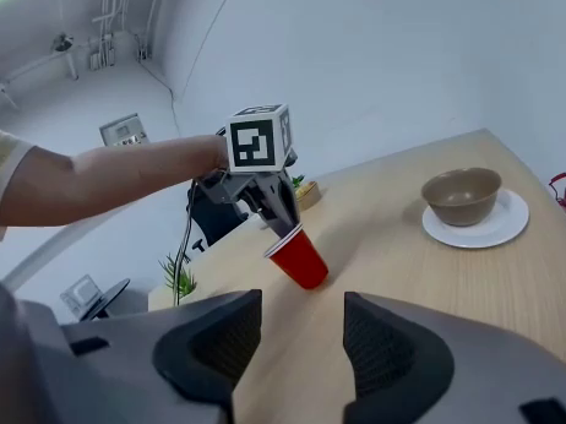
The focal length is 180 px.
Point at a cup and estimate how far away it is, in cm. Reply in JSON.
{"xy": [303, 259], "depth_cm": 24.7}
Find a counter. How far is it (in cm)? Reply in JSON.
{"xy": [402, 266], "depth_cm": 21.8}
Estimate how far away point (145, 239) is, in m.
1.60
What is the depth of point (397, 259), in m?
0.23
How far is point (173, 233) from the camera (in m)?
1.81
